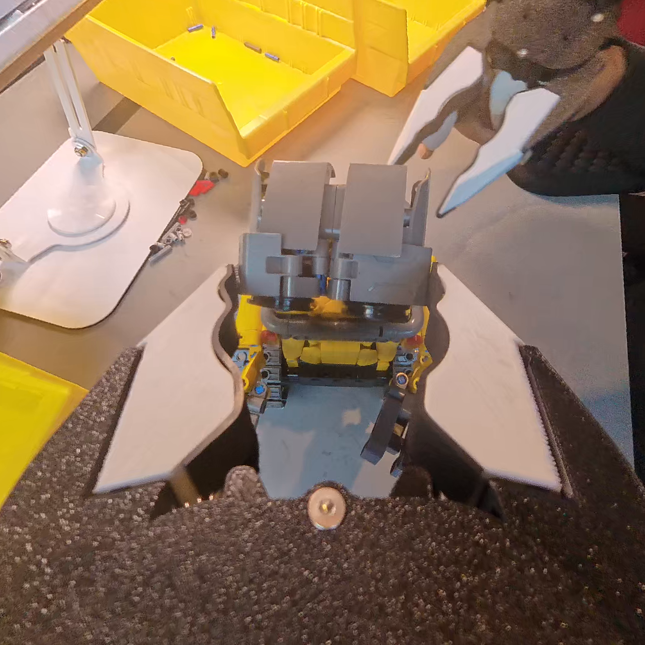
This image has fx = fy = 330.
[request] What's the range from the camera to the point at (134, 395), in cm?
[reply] About 7.9 cm
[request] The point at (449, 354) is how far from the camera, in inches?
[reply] About 3.5 in
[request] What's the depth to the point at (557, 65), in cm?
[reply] About 19.3 cm
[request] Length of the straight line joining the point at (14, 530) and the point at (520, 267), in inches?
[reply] About 14.5 in
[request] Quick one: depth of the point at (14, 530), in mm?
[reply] About 57 mm
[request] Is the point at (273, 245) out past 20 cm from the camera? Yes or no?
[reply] No
